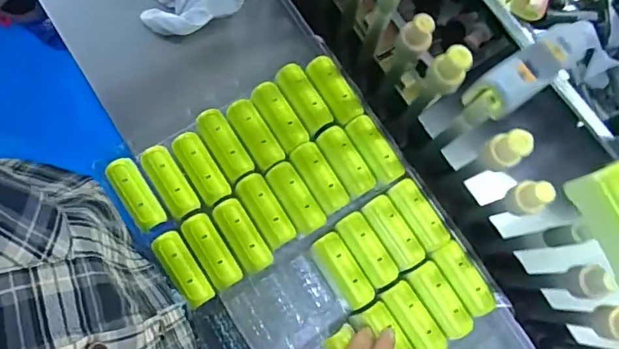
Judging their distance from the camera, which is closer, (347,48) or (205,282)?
(205,282)

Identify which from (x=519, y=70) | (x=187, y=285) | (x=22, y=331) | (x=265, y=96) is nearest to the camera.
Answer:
(x=22, y=331)

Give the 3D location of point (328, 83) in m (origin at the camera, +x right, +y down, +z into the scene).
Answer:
(0.020, -0.095, 0.516)

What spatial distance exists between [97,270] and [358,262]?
283mm

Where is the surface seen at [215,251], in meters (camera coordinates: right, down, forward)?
(-0.090, 0.074, 0.472)

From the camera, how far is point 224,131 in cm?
50.0

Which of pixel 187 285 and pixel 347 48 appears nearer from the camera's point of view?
pixel 187 285

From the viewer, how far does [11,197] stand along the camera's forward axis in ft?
0.76

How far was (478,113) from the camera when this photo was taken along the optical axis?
0.39 meters

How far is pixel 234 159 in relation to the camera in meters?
0.49

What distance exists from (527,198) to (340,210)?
0.638 feet

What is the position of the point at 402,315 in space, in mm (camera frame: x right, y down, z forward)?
(90, 136, 476)

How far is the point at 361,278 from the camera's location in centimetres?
47.8

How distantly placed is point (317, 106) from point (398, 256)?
0.569ft

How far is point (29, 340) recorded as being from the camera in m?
0.20

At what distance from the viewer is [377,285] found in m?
0.48

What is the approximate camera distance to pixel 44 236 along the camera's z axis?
0.23 meters

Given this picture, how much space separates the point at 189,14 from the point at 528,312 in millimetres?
474

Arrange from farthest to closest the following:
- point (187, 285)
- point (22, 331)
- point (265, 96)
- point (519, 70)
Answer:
point (265, 96)
point (187, 285)
point (519, 70)
point (22, 331)

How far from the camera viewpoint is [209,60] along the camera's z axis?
654 mm

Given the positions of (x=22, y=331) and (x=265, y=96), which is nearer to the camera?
(x=22, y=331)

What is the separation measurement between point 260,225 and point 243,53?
0.25m

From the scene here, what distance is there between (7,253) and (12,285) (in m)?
0.01
